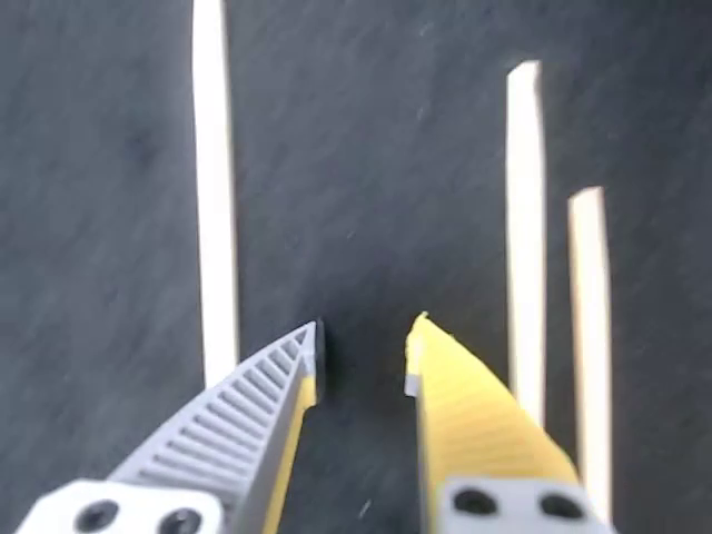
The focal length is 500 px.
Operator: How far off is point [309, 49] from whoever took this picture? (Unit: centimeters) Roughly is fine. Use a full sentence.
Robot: Relative to the camera, point [309, 49] sits at a depth of 14 centimetres.
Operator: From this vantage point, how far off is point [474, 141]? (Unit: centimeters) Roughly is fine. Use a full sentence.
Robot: Measured from the camera, point [474, 141] is 14 centimetres away.
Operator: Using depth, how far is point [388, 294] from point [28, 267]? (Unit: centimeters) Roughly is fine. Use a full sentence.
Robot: Measured in 3D, the distance from point [388, 294] to point [28, 267] is 11 centimetres.
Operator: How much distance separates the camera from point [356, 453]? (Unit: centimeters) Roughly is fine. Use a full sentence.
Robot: The range from the camera to point [356, 453] is 16 centimetres.
